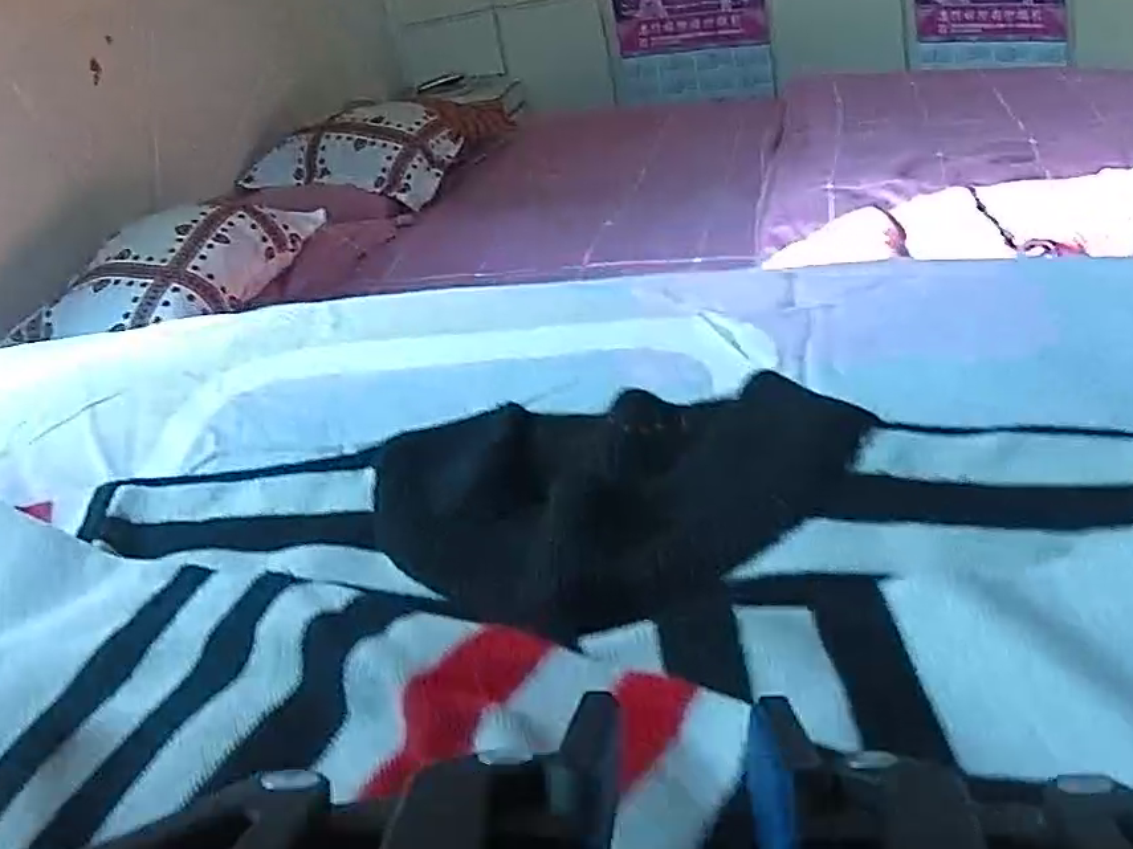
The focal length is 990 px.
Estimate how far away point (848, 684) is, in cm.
20.3
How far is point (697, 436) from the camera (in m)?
0.299
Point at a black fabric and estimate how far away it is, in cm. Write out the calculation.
Position in the image: (563, 525)
Endpoints: (378, 543), (828, 487)
Size in pixels = √((828 - 378)² + (543 - 487)²) = 453 px
Real size ≈ 13.2 cm
Depth = focal length · real size / size in pixels = 990 · 13.2 / 453 = 28.8 cm
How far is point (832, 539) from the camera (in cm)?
25.6
